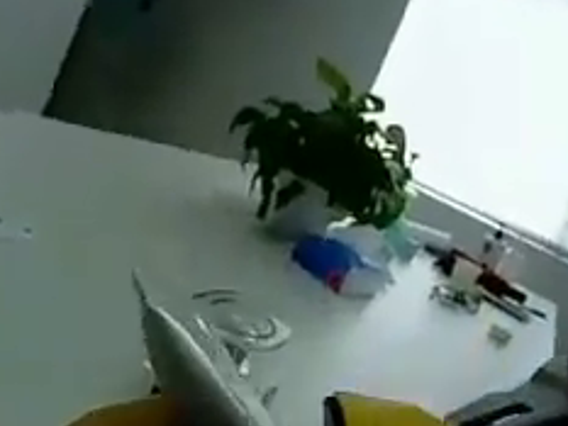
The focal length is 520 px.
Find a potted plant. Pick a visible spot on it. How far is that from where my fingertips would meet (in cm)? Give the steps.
Where the fingertips would meet: at (247, 360), depth ≈ 12.4 cm
Potted plant: at (332, 161), depth ≈ 99.5 cm
Forward = object depth − fingertip depth = 99.5 − 12.4 = 87.1 cm
Right of the fingertips ≈ 14.8 cm
Down from the fingertips ≈ -5.1 cm
Total distance = √(forward² + right² + down²) = √(87.1² + 14.8² + (-5.1)²) = 88.5 cm
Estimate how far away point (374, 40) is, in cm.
268.9
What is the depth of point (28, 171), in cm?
74.7
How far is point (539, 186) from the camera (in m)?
2.179
